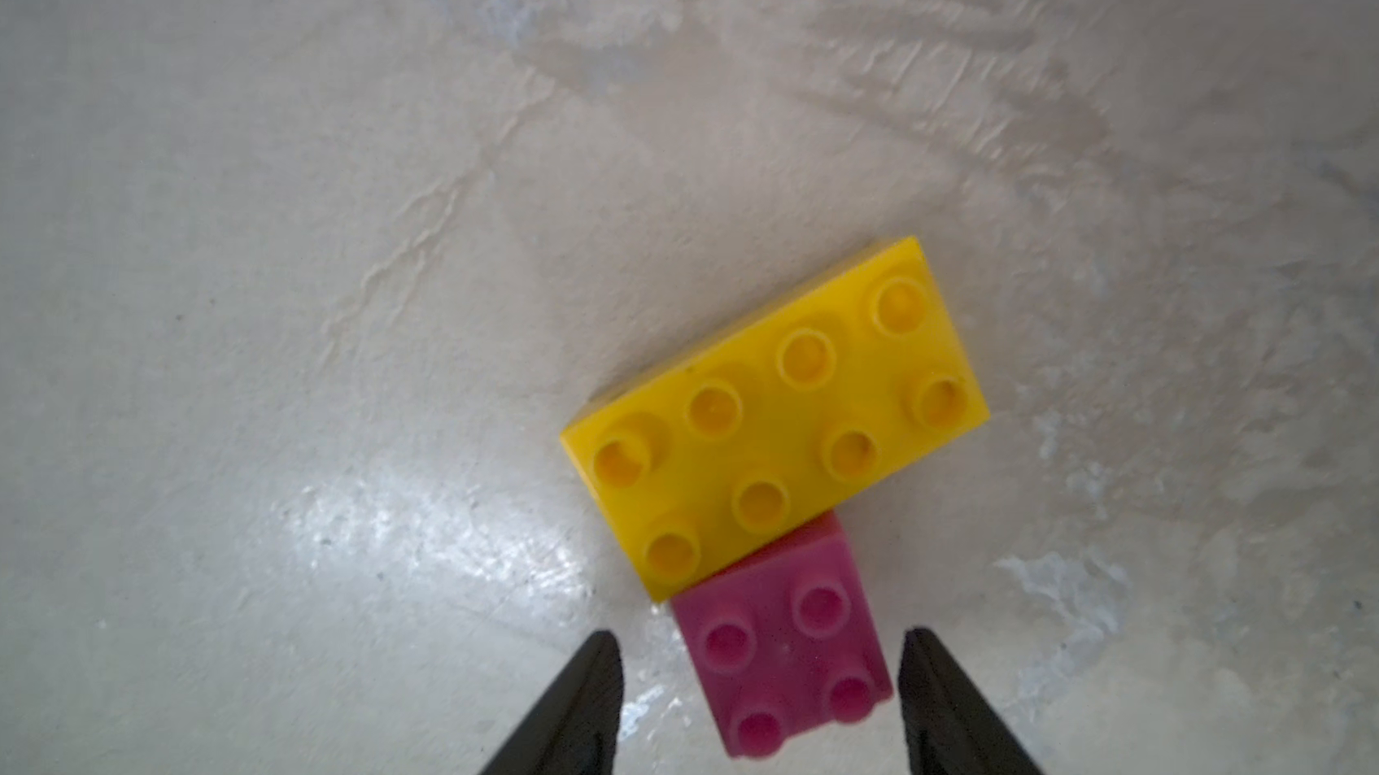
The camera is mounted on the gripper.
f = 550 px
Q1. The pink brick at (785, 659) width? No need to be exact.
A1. Close to 3cm.

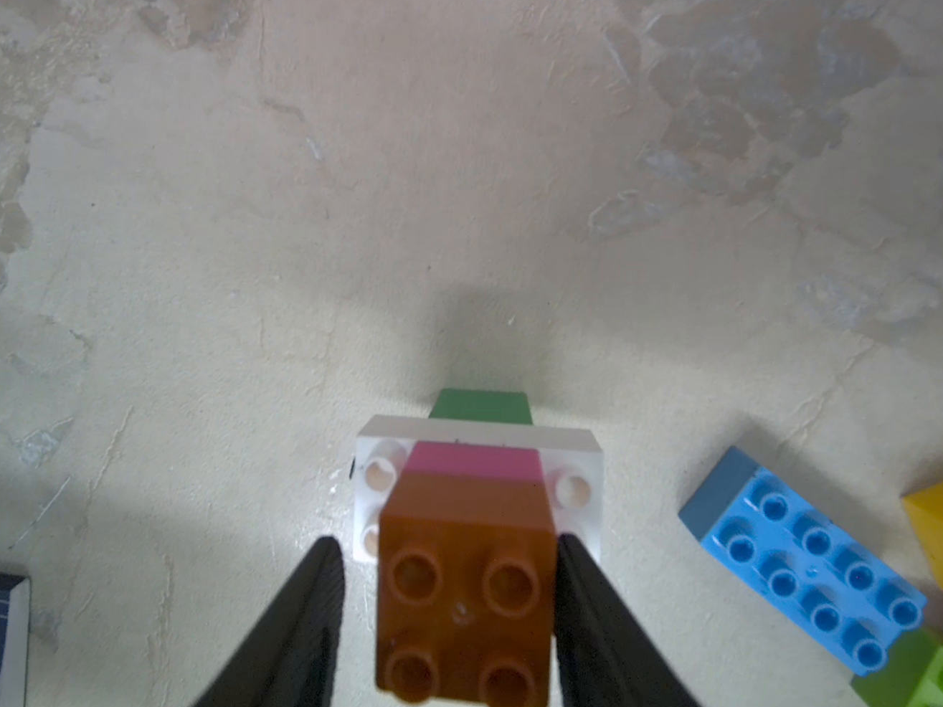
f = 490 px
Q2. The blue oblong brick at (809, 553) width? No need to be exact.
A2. Close to 3cm.

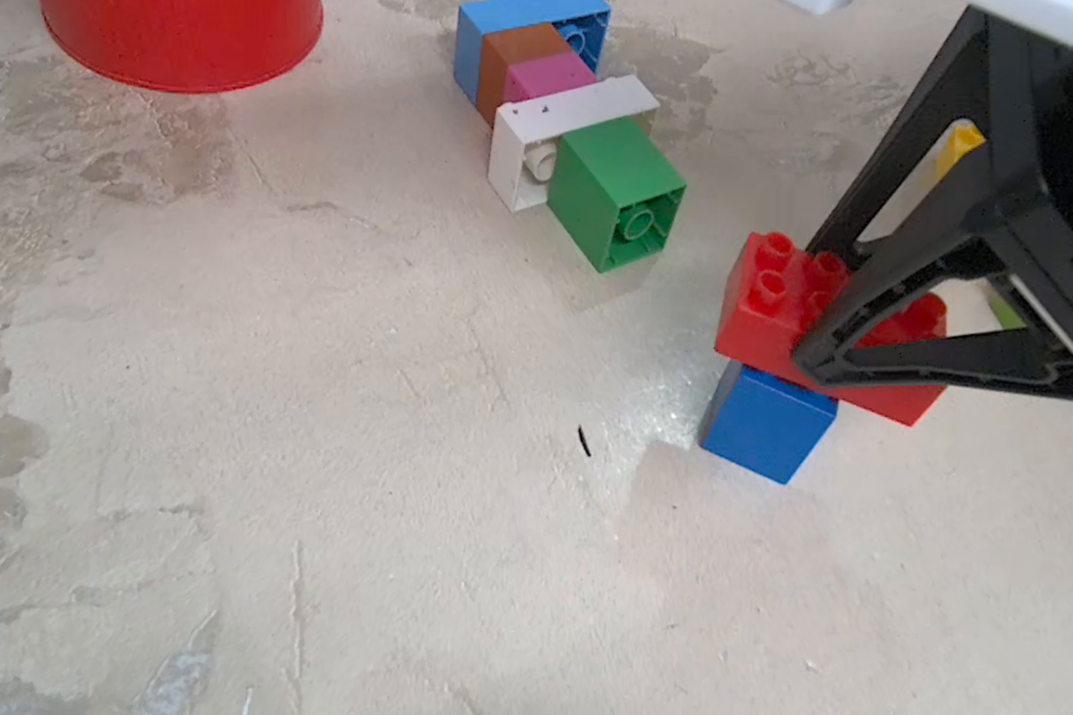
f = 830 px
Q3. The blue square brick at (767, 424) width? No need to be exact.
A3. Close to 3cm.

